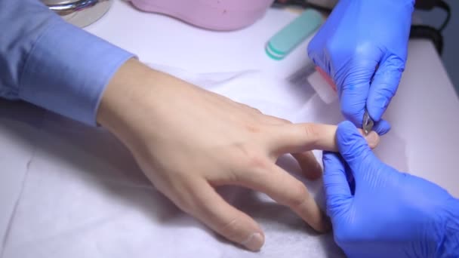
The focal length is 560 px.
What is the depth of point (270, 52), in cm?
53.9
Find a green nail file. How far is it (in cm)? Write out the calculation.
Position in the image: (293, 34)
Endpoints: (268, 55), (319, 13)
Apparent span = √((319 - 268)² + (55 - 13)²) = 66 px
True span ≈ 6.5 cm
Depth = focal length · true span / apparent span = 560 · 6.5 / 66 = 55.2 cm
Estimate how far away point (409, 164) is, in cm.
47.7
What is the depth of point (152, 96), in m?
0.401
